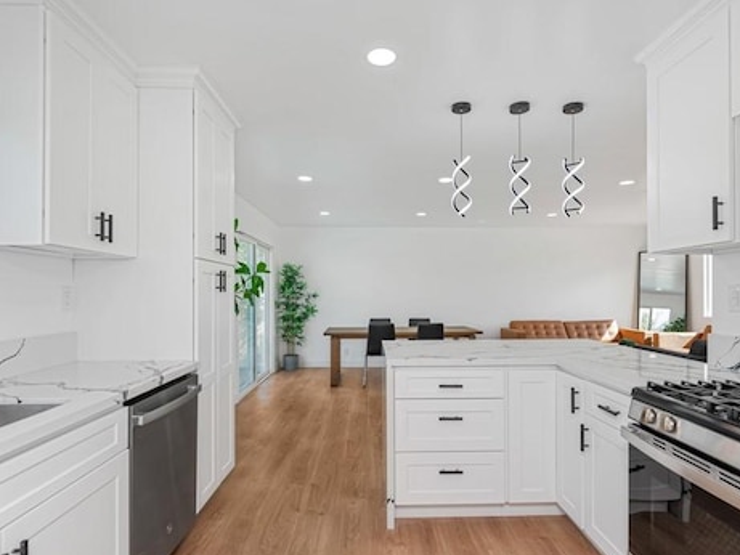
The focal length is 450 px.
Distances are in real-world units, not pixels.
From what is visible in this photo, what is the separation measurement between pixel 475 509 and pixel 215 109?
111 inches

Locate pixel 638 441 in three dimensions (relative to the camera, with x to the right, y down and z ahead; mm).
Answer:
(927, 568, 1517)

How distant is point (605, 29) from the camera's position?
2.09 meters

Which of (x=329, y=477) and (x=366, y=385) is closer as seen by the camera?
(x=329, y=477)

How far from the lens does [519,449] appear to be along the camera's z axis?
8.05ft

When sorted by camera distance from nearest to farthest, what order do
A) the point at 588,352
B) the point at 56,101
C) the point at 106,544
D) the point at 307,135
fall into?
the point at 106,544, the point at 56,101, the point at 588,352, the point at 307,135

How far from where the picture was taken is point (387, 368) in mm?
2506

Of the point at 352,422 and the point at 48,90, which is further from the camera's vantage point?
the point at 352,422

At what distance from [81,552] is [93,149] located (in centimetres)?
167

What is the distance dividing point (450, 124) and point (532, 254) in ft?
18.4

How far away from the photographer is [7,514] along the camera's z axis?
46.2 inches

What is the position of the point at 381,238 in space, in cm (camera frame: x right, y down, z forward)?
(22, -70, 822)

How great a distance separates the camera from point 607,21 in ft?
6.64

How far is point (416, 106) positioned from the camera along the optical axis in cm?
298

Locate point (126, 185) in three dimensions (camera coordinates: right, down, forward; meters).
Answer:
(-1.27, -0.48, 2.43)

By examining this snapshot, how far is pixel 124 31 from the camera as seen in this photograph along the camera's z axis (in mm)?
2177

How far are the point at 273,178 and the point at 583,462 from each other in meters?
3.89

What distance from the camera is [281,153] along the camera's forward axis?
3988mm

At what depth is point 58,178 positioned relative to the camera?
76.0 inches

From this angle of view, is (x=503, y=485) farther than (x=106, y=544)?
Yes

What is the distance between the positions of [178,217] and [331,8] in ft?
4.36

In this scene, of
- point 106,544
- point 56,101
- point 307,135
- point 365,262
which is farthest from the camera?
point 365,262

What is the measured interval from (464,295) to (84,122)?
271 inches
